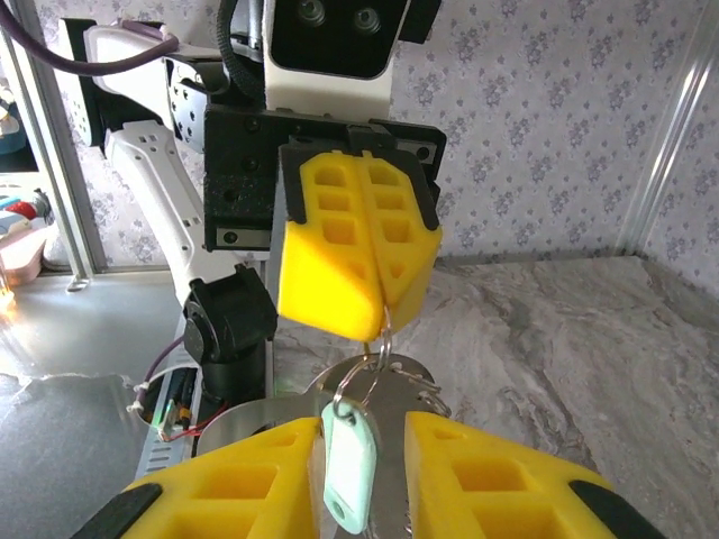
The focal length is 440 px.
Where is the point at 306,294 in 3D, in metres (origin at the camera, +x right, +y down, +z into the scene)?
(-0.016, 0.007, 0.132)

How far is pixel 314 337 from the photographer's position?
595 millimetres

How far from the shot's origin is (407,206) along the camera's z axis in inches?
5.70

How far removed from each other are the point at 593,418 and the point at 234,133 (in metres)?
0.501

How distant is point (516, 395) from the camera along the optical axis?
51.6 centimetres

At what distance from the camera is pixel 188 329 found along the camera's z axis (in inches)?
16.84

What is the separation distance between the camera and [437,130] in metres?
0.193

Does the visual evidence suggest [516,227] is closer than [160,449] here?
No

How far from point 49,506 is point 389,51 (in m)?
0.458

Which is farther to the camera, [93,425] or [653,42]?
[653,42]

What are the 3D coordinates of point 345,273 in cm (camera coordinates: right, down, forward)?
(-0.4, 0.1, 12.2)

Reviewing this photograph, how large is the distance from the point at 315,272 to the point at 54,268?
30.12 inches

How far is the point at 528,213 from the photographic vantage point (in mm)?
836

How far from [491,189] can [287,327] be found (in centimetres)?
44.7

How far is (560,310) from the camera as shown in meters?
0.677

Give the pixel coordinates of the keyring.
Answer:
(383, 358)

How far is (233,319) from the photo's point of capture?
1.363 feet

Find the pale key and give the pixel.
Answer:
(349, 459)

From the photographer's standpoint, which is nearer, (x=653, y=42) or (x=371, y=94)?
(x=371, y=94)
